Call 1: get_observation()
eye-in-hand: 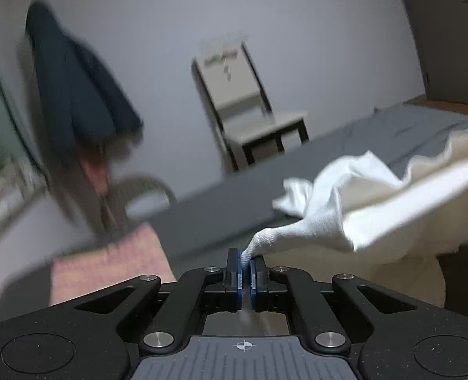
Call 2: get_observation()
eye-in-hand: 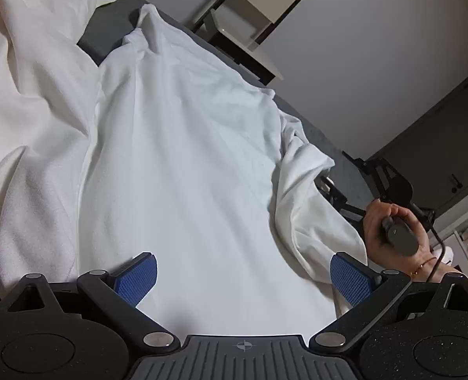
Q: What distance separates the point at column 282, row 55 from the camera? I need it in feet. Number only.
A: 6
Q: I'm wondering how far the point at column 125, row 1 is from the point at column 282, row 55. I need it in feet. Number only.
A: 5
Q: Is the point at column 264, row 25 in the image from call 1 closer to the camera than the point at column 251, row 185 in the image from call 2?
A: no
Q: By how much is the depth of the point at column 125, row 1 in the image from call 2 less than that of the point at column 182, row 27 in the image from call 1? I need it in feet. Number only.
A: 4
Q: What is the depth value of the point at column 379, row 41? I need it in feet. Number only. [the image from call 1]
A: 7
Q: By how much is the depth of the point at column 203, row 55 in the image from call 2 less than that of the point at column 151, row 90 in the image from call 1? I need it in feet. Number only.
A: 4
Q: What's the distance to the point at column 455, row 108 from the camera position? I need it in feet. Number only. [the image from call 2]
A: 7
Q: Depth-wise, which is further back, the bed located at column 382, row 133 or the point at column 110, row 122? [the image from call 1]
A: point at column 110, row 122
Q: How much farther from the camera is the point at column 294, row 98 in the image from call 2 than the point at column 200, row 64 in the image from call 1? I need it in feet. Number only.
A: 1
